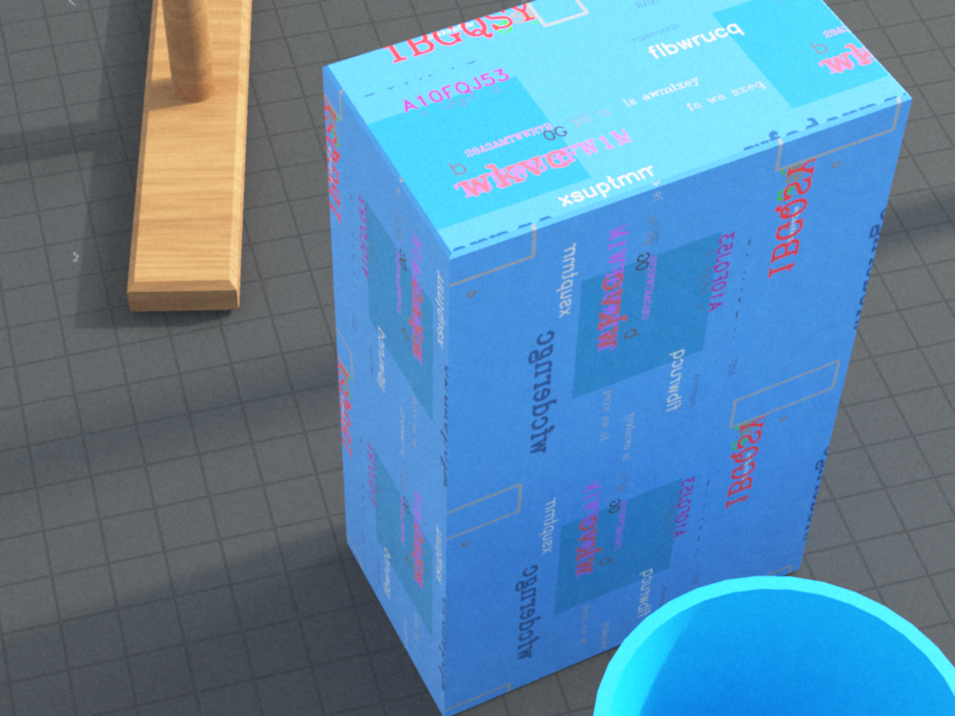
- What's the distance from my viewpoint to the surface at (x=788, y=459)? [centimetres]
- 48.0 centimeters from the camera.
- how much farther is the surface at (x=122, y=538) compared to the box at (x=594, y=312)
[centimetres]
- It's 12.3 centimeters farther away.
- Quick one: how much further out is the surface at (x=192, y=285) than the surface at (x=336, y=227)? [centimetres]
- The gap is 13.4 centimeters.
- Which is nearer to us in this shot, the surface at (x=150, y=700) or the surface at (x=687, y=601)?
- The surface at (x=687, y=601) is nearer the lens.
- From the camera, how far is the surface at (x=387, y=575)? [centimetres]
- That's 49.7 centimeters.
